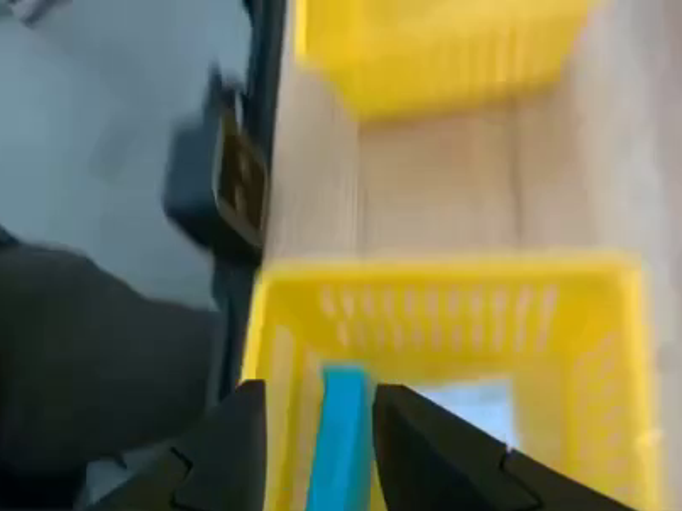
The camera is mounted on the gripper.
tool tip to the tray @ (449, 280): 77 millimeters.
